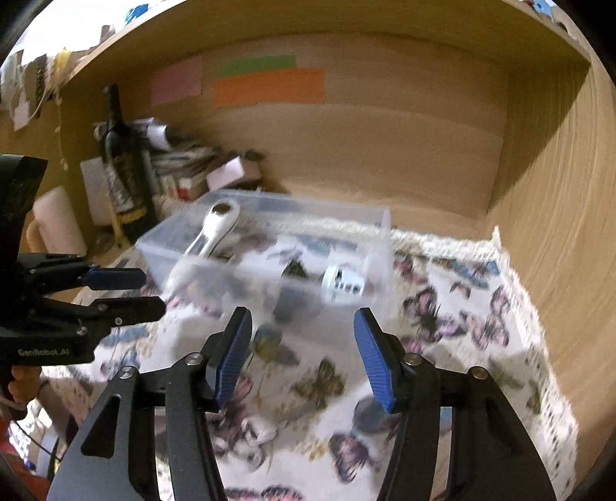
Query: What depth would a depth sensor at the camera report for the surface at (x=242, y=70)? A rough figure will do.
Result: It's 12 inches away.
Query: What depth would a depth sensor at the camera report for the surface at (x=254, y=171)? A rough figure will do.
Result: It's 16 inches away.
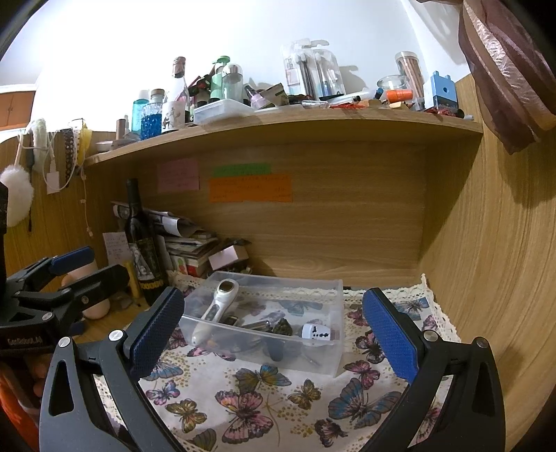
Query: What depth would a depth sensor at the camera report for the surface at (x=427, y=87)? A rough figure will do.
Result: It's 9 inches away.
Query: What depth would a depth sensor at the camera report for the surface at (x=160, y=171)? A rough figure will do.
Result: It's 21 inches away.
